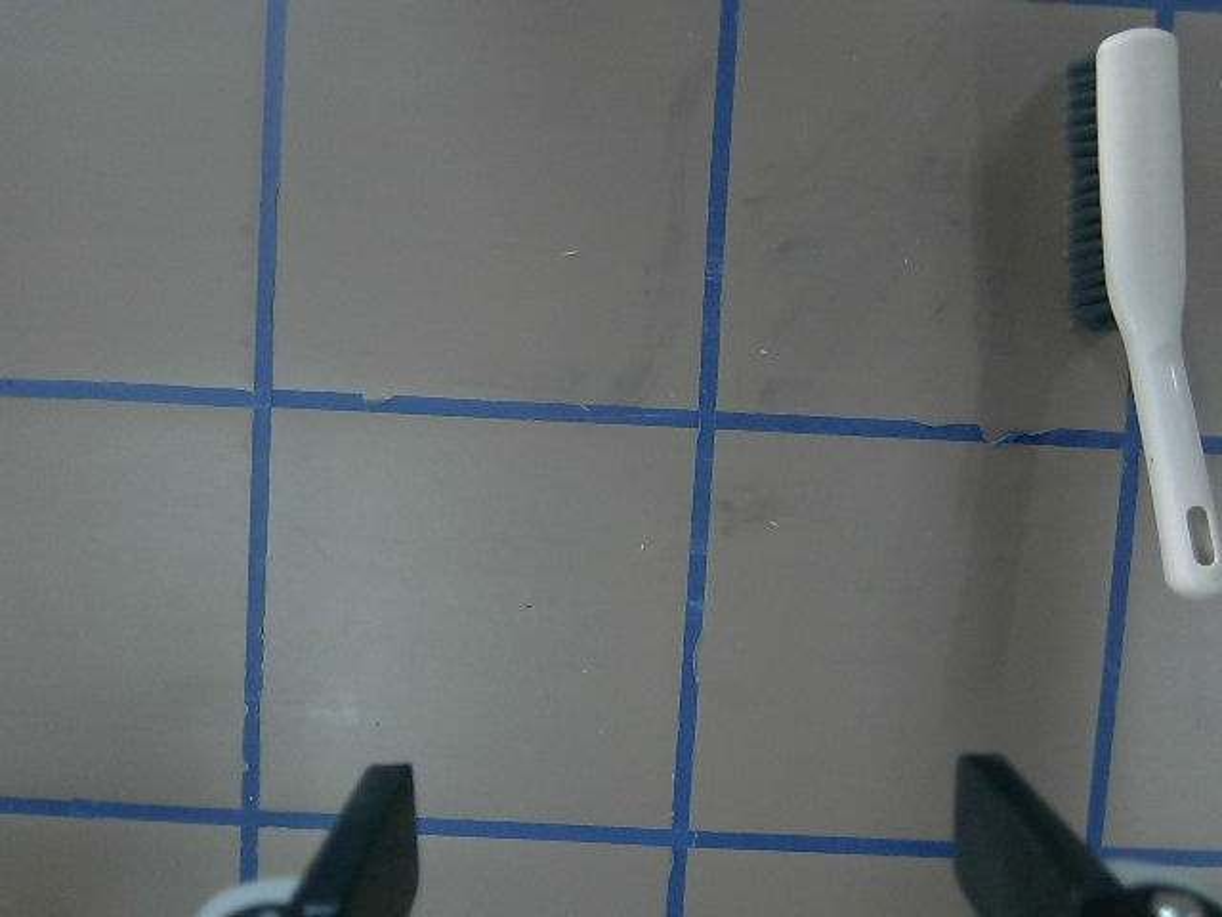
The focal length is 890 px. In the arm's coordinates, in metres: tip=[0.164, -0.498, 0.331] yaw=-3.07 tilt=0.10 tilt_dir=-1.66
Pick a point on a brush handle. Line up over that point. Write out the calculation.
Brush handle: at (1180, 491)
Spot straight below the gripper: (633, 565)
Offset right in the image ≈ 0.255 m
Offset up in the image ≈ 0.038 m
Image right, in the arm's axes = (cos(yaw), sin(yaw)) = (cos(-3.07), sin(-3.07)) = (-0.997, -0.072)
Image up, in the arm's axes = (-sin(yaw), cos(yaw)) = (0.072, -0.997)
Move = offset right × image right + offset up × image up = 0.255 × (-0.997, -0.072) + 0.038 × (0.072, -0.997) = (-0.251, -0.056) m
Goal = tip + move = (0.164, -0.498) + (-0.251, -0.056) = (-0.087, -0.554) m
Distance to move = √((-0.251)² + (-0.056)²) = 0.257 m
Lined up before moving (within 0.02 m)? 0.257 ≥ 0.02, so no
